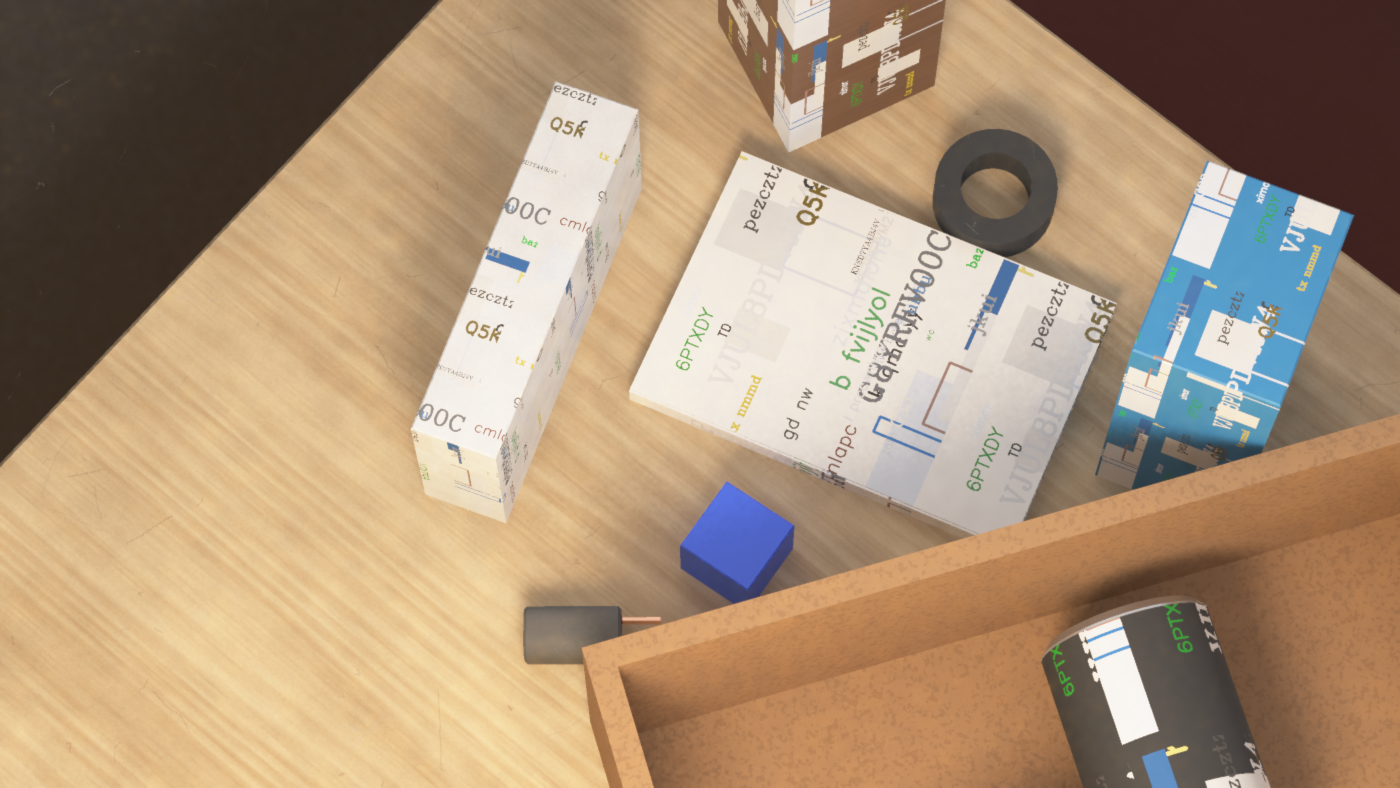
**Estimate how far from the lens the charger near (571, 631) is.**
1.72 m.

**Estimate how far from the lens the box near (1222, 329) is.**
1.62 m.

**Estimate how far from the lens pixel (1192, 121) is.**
2.66 m.

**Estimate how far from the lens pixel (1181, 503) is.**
1.64 m.

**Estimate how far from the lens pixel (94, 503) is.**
1.77 m.

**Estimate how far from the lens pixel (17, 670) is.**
1.74 m.

